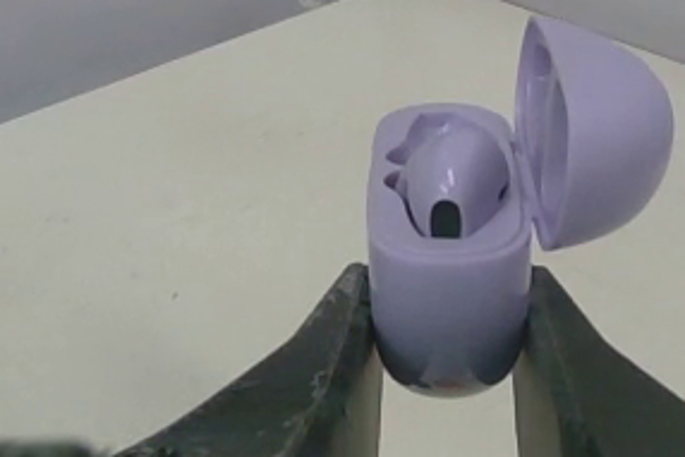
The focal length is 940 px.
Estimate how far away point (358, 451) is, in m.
0.104
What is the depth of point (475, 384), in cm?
11.8
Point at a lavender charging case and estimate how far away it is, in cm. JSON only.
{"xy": [461, 187], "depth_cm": 11.0}
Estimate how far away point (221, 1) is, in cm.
89.8
